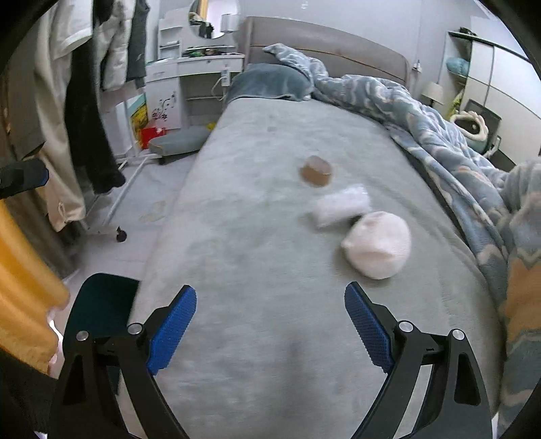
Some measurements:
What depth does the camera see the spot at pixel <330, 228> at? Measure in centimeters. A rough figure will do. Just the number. 23
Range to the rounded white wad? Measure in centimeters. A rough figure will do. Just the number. 17
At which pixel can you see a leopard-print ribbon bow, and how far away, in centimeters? No leopard-print ribbon bow in view
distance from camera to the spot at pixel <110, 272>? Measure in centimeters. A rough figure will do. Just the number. 60
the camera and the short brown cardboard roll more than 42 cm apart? No
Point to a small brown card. No small brown card in this image
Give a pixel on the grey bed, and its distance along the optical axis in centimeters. <256, 256>, 19 cm
